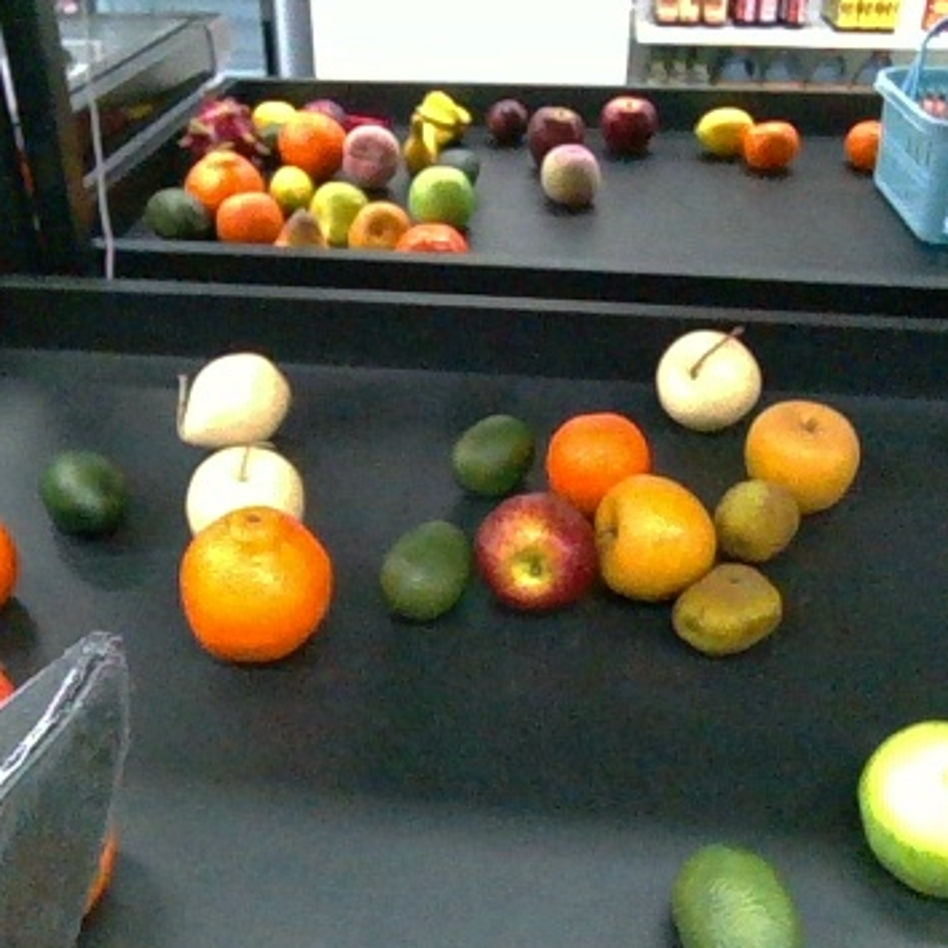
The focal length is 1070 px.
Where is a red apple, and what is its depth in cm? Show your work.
Position in the image: (534, 544)
Endpoints: (475, 551), (595, 551)
Span in the image = 595 - 475 = 120 px
Physical span ≈ 8.1 cm
Depth = focal length · physical span / span in the image = 1070 · 8.1 / 120 = 72.2 cm
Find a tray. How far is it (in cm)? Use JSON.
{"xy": [408, 839], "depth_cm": 57.7}
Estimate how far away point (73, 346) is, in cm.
106.2
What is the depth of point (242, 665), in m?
0.687
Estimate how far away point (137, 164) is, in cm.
137.0
